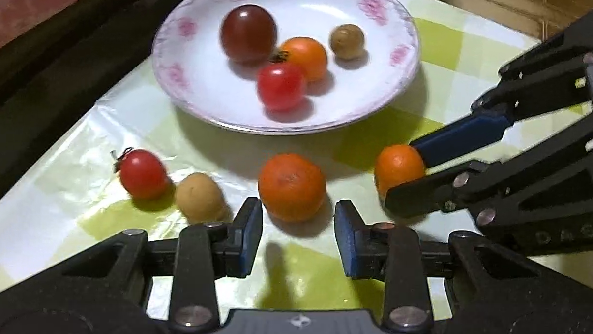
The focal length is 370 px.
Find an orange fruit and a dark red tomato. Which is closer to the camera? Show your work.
Orange fruit: pixel (292, 187), depth ≈ 16.8 cm
Dark red tomato: pixel (249, 32), depth ≈ 23.8 cm
Depths: 16.8 < 23.8
Answer: orange fruit
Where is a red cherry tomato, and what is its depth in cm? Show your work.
Location: (281, 81)
Edges: (256, 89), (306, 83)
Size in pixels = √((306 − 256)² + (89 − 83)²) = 50 px
True size ≈ 3.0 cm
Distance = focal length × true size ÷ size in pixels = 370 × 3.0 ÷ 50 = 22.2 cm
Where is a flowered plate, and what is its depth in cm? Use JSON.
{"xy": [309, 1], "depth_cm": 30.2}
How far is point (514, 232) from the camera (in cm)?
9.5
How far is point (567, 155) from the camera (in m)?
0.094
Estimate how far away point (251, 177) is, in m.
0.207
